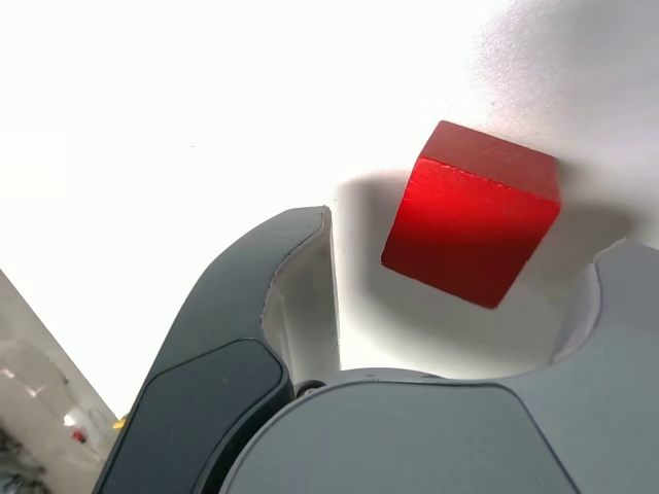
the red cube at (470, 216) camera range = 114mm
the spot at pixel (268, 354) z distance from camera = 74mm
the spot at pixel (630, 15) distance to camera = 110mm
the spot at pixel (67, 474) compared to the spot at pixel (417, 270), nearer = the spot at pixel (417, 270)
